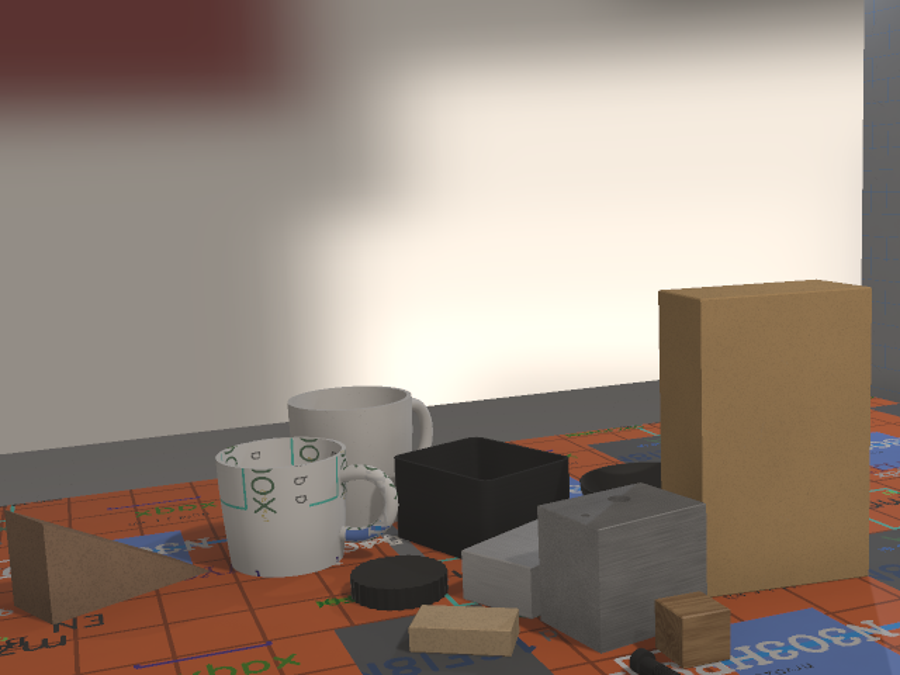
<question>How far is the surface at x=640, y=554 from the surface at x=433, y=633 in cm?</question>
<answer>11.6 centimeters</answer>
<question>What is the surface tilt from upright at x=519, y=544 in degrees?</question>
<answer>90°</answer>
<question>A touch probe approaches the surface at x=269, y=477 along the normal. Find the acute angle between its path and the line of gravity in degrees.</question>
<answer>89°</answer>
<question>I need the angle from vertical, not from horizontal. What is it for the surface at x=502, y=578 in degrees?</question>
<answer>0°</answer>
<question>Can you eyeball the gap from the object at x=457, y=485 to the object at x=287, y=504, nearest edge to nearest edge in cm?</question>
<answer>2.9 centimeters</answer>
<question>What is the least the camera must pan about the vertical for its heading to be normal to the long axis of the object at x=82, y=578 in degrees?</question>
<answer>47°</answer>
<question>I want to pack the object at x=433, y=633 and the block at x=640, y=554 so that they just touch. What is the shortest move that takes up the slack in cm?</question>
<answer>2.0 centimeters</answer>
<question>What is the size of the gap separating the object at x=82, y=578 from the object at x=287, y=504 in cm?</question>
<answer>1.4 centimeters</answer>
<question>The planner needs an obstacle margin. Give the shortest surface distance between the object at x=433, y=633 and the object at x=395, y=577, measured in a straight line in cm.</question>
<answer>3.1 centimeters</answer>
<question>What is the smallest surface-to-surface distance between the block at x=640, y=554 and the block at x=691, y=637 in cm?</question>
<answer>1.2 centimeters</answer>
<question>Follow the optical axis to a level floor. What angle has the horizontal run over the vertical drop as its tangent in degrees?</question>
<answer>82°</answer>
